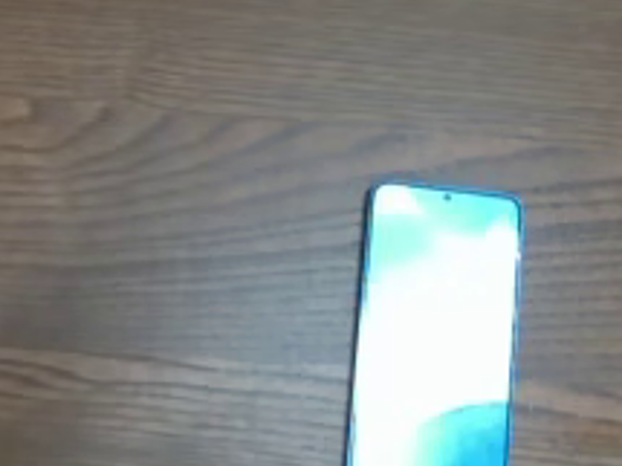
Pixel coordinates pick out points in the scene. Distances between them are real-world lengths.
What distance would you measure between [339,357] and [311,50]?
0.506 ft

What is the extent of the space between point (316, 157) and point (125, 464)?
6.86 inches

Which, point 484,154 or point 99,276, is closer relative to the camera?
point 99,276

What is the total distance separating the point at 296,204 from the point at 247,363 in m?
0.08

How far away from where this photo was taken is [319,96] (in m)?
0.48

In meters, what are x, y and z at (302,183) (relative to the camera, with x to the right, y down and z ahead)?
(-0.006, -0.024, 0.466)

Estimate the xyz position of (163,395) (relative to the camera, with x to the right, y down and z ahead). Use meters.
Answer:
(-0.070, 0.076, 0.435)

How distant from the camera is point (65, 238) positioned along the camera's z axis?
44.2cm

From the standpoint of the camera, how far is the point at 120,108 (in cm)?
45.9

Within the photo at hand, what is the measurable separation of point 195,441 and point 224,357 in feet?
0.14

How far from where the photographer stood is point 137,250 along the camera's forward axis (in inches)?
17.58

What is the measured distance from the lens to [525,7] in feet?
1.65

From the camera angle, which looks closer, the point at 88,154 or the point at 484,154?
the point at 88,154

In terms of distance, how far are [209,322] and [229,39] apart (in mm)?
143

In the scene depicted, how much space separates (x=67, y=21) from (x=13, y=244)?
0.12m

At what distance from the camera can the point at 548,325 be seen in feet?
1.55

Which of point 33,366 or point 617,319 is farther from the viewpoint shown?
point 617,319

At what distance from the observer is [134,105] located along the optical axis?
1.512ft

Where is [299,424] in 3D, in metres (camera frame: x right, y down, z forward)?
(-0.006, 0.090, 0.442)

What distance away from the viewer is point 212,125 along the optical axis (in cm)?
46.5

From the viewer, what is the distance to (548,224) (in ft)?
1.58
